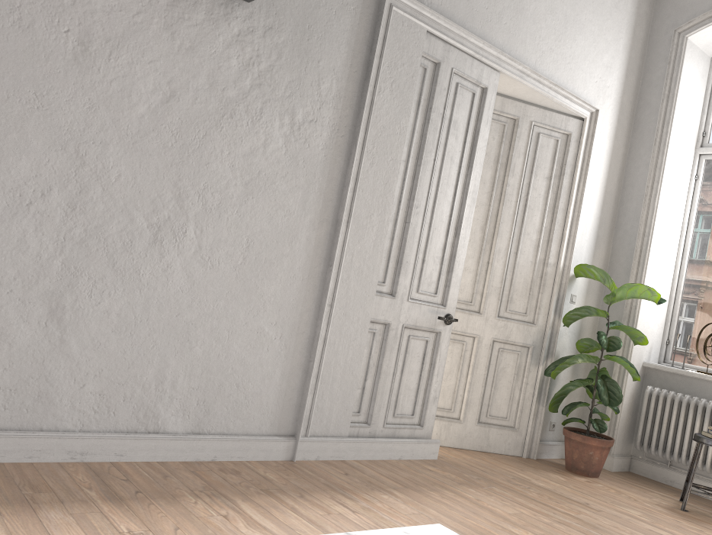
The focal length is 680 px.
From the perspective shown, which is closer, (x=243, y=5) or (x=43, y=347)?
(x=43, y=347)

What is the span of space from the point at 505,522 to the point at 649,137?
379 cm

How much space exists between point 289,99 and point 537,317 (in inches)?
111

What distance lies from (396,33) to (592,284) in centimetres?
289

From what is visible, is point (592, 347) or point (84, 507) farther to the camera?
point (592, 347)

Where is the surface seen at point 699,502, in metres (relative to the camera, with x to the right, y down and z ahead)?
(2.57, 1.76, 5.03)

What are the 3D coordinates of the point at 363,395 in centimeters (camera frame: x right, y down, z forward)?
(5, 83, 439)

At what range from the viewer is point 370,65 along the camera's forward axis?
411 centimetres

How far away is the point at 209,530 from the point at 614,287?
151 inches

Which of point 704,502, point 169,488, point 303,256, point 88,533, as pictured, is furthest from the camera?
point 704,502

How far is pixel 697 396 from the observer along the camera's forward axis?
5.43m

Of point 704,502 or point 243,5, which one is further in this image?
point 704,502

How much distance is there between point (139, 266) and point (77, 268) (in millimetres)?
297

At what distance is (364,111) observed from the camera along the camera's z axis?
408 cm

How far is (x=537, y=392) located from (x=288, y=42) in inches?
133

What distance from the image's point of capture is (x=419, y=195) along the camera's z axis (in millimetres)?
4514

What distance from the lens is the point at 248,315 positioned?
3777mm

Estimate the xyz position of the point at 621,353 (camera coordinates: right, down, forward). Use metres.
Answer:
(2.25, 0.73, 5.69)

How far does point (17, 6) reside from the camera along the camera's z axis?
2.95 metres

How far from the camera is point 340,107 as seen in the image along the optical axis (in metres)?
4.03

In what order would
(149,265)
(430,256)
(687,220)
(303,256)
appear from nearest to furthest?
1. (149,265)
2. (303,256)
3. (430,256)
4. (687,220)

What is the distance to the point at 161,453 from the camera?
351 cm

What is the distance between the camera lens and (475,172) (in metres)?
4.83
